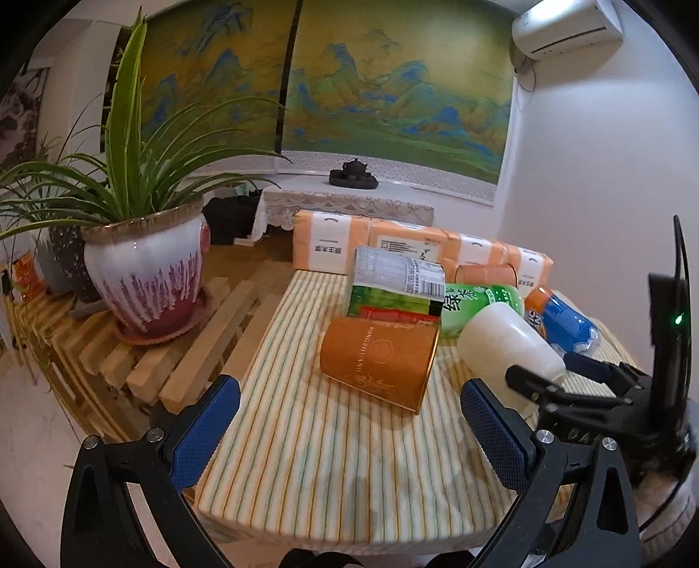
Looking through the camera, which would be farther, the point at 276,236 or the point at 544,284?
the point at 276,236

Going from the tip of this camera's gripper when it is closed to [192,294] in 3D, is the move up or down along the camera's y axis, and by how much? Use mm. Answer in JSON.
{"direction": "up", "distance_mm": 38}

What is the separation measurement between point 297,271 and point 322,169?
1.46 metres

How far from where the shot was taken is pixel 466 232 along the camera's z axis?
1.78m

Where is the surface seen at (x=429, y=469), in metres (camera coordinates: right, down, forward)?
(0.058, 0.127, 0.163)

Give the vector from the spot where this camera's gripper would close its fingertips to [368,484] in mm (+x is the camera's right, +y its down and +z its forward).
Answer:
(12, 93, 20)

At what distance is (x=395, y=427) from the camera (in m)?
0.20

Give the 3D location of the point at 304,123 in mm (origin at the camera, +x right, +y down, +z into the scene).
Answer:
(-302, -1128, 1466)

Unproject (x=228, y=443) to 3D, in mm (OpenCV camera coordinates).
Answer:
(-89, 107, 161)

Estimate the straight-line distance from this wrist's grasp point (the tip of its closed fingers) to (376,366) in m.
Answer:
0.06

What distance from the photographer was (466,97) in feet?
4.22

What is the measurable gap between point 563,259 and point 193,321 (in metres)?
1.50

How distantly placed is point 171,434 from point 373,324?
168 mm

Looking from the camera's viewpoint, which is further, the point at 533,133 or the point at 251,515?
the point at 533,133

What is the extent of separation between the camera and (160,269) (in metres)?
0.21

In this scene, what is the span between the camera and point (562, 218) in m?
1.04

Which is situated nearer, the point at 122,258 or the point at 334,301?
the point at 122,258

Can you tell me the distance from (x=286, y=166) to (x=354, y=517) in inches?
72.75

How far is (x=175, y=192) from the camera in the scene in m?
0.25

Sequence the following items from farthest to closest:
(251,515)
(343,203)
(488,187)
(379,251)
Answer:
(488,187)
(343,203)
(379,251)
(251,515)

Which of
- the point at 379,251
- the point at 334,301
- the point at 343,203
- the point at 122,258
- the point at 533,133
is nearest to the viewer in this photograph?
the point at 122,258

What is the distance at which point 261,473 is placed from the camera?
0.15 m

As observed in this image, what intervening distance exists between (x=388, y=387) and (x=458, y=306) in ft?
0.46

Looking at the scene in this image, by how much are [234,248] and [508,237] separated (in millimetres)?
1729

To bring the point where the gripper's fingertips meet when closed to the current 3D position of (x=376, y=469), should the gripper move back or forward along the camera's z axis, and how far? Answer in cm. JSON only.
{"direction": "forward", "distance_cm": 3.2}

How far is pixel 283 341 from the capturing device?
269mm

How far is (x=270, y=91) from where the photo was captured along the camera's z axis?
1.32 m
